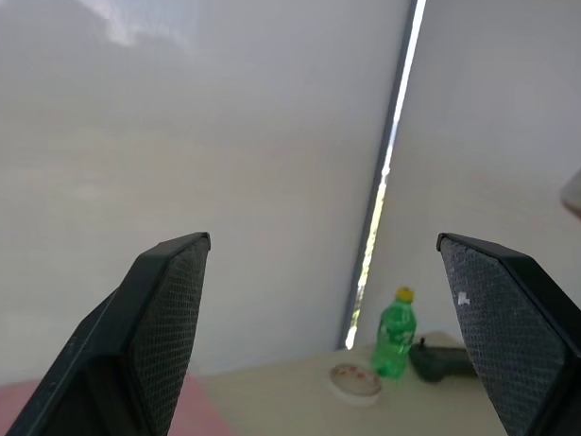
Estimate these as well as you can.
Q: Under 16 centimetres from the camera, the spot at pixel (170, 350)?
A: Yes
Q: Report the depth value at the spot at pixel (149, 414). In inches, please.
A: Roughly 2.6 inches.
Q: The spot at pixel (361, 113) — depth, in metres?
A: The spot at pixel (361, 113) sits about 0.876 metres away.
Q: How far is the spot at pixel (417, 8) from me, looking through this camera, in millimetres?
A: The spot at pixel (417, 8) sits about 874 millimetres away.
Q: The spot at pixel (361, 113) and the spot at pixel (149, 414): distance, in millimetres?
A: Close to 878 millimetres.
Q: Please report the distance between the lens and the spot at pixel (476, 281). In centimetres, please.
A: Around 8.6 centimetres.
